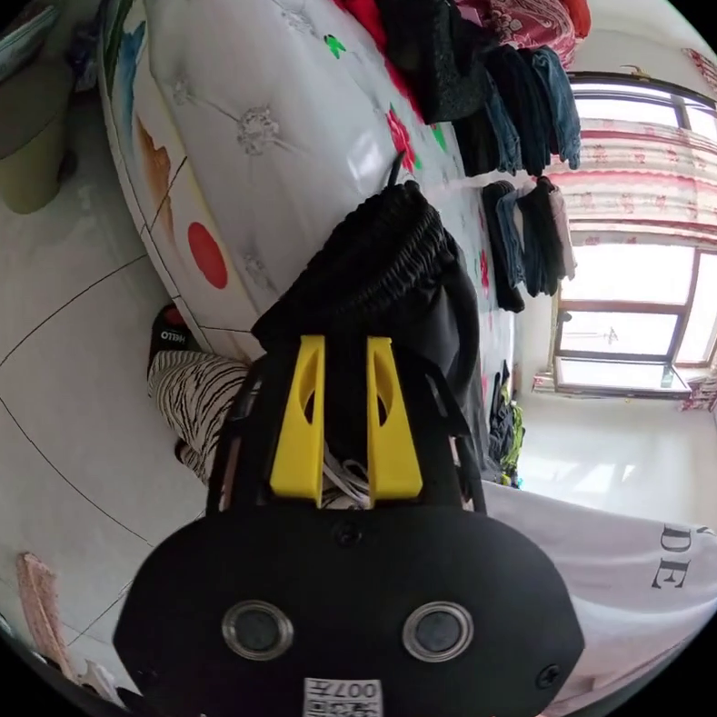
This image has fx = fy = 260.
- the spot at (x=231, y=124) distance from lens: 5 inches
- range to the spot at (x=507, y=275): 36 inches
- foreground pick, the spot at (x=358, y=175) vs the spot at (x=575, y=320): the spot at (x=358, y=175)
